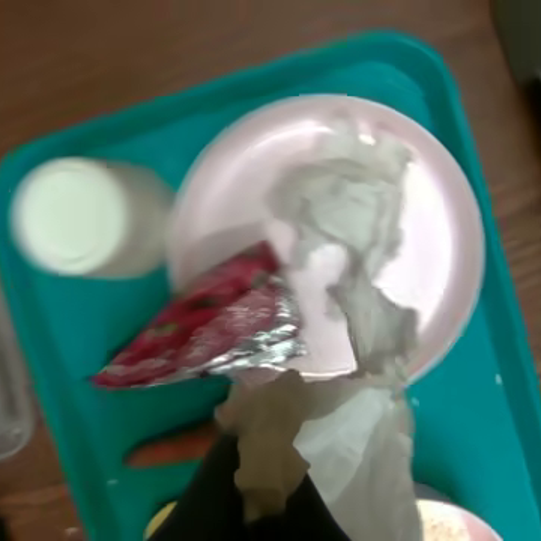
the white cup - width:
55 millimetres
the white cup max extent:
81 millimetres
viewer distance to the round pale plate:
296 millimetres
